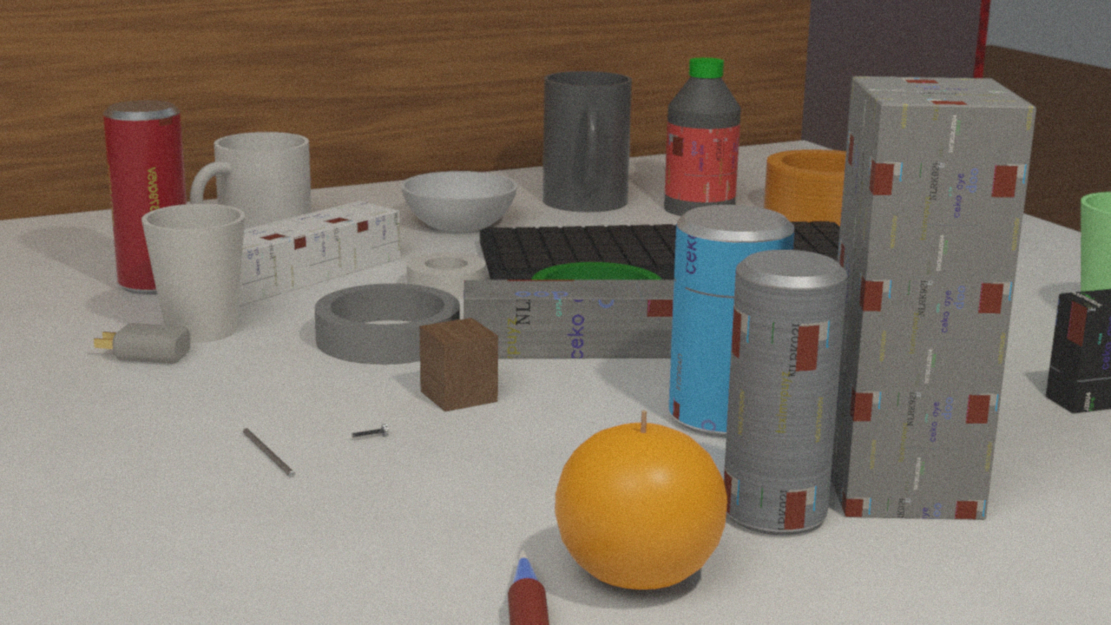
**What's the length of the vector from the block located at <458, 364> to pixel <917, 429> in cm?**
about 27cm

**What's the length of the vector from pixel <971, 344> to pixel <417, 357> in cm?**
about 37cm

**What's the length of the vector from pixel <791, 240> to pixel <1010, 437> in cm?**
about 17cm

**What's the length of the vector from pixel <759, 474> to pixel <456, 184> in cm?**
about 63cm

